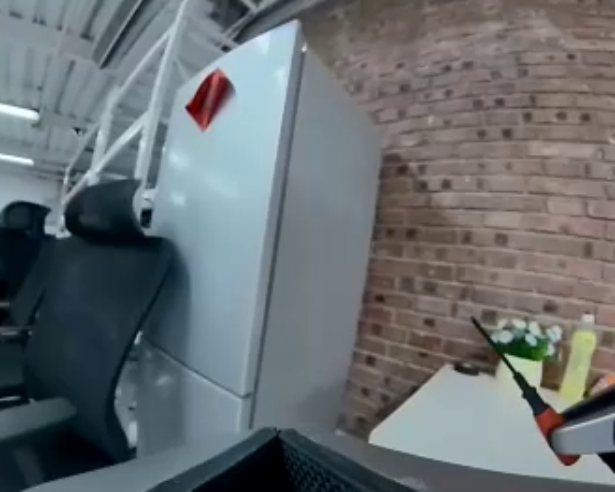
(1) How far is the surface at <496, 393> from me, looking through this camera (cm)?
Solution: 56.6 cm
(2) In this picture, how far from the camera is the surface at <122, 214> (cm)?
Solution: 61.0 cm
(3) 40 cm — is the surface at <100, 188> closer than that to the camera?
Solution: No
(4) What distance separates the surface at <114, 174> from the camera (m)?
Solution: 1.479 m
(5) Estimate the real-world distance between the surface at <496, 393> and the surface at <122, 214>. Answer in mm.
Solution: 1012 mm
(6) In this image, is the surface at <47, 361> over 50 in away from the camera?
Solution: No
